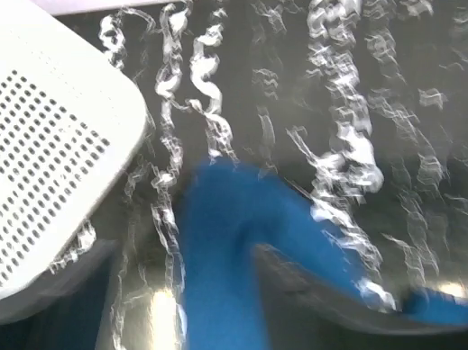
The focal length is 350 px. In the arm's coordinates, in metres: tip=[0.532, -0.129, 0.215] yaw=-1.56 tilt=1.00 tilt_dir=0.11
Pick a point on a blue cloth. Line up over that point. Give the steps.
Blue cloth: at (237, 209)
Going straight down, the gripper lands at: (215, 253)
Gap right in the picture ≈ 0.021 m
Gap up in the picture ≈ 0.043 m
Picture right, in the arm's axes = (cos(yaw), sin(yaw)) = (cos(-1.56), sin(-1.56)) = (0.011, -1.000)
Picture up, in the arm's axes = (-sin(yaw), cos(yaw)) = (1.000, 0.011)
Move = gap right × picture right + gap up × picture up = 0.021 × (0.011, -1.000) + 0.043 × (1.000, 0.011) = (0.043, -0.021) m
Goal = tip + move = (0.532, -0.129) + (0.043, -0.021) = (0.575, -0.150) m
Distance to move = √(0.043² + (-0.021)²) = 0.048 m
Lined up before moving (within 0.02 m)? 0.048 ≥ 0.02, so no
